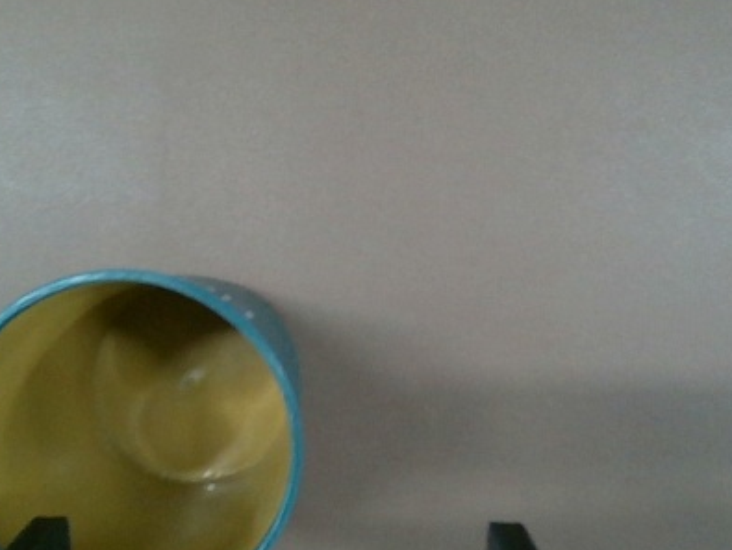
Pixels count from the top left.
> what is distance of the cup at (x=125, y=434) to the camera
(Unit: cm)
25.7 cm from the camera.
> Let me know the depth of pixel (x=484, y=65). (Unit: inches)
Roughly 10.2 in.
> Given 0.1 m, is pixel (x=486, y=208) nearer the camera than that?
No
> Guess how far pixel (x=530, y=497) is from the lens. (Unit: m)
I'd estimate 0.263 m.
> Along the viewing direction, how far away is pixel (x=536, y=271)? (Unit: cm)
Close to 26.2 cm.
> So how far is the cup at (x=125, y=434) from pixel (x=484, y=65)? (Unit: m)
Just about 0.186 m.
